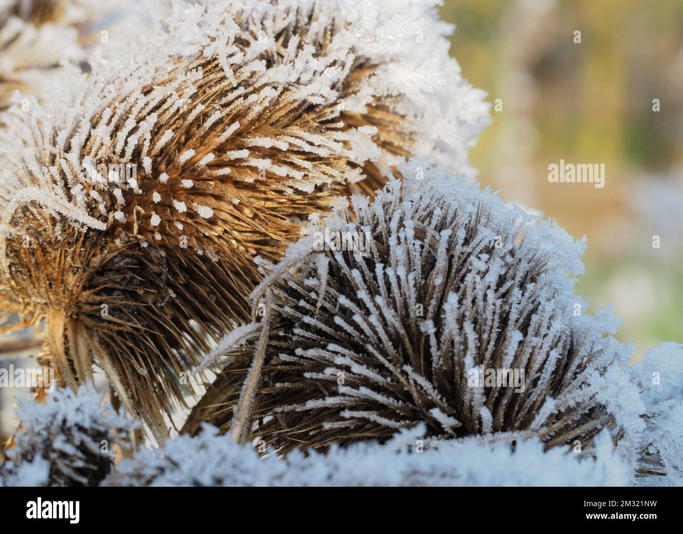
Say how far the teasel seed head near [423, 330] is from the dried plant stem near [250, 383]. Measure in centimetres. 2.2
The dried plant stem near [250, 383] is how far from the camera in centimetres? 10.3
